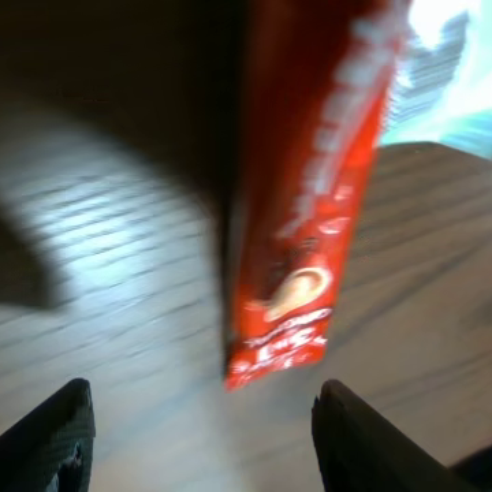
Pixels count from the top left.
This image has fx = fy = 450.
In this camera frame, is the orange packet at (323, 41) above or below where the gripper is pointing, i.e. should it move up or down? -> up
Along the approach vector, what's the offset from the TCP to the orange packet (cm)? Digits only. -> 1.1
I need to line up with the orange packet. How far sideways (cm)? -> right 2.2
